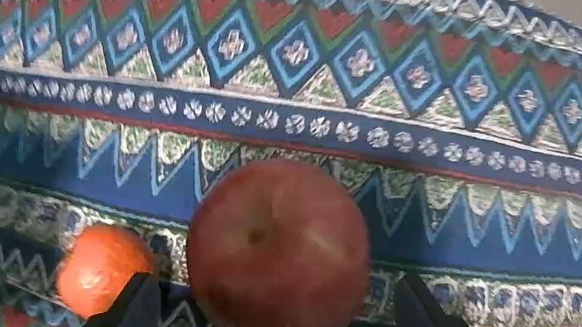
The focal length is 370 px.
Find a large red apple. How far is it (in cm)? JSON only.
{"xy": [279, 253], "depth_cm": 11.8}
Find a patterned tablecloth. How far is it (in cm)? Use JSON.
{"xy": [413, 84], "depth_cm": 19.3}
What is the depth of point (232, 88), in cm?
19.9
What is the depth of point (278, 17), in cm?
19.8
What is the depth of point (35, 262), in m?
0.173
